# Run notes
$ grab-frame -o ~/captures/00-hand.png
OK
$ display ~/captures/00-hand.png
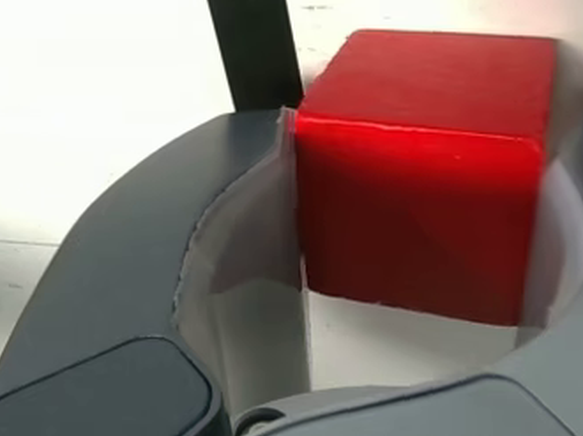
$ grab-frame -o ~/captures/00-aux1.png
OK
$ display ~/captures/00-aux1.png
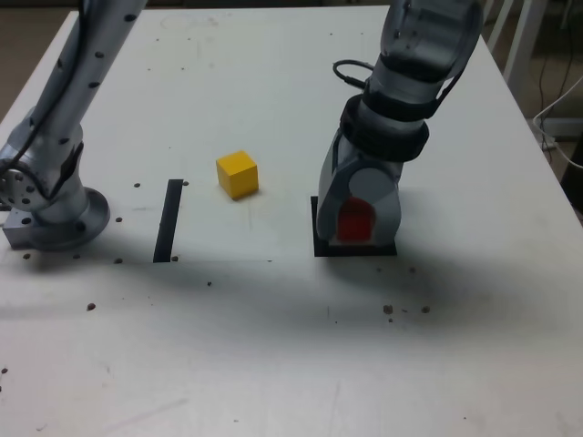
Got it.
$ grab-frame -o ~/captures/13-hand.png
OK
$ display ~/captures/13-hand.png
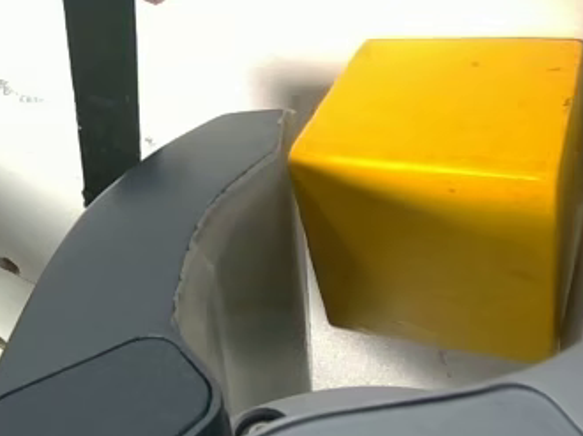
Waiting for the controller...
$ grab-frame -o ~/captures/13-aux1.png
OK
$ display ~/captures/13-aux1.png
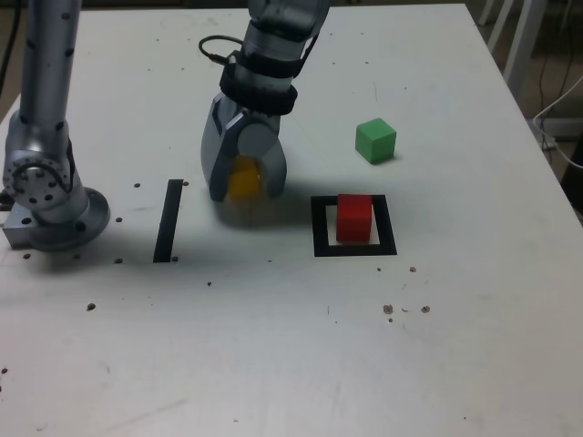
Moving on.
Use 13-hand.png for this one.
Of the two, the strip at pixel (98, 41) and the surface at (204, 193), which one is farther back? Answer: Probably the strip at pixel (98, 41).
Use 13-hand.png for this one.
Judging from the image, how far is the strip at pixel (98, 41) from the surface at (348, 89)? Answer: I'd say 7.4 cm.
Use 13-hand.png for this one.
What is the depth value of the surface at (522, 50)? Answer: The depth is 11.7 cm.
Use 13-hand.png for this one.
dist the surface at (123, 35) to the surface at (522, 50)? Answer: Straight line: 9.0 cm.
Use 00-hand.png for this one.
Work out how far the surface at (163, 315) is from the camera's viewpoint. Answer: Maybe 8.1 cm.
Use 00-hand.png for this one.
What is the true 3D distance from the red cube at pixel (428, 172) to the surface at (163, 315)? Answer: About 5.2 cm, straight-line.
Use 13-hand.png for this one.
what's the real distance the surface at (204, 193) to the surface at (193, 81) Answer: Around 6.9 cm, point to point.
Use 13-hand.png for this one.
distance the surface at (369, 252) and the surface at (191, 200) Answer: Around 3.3 cm.
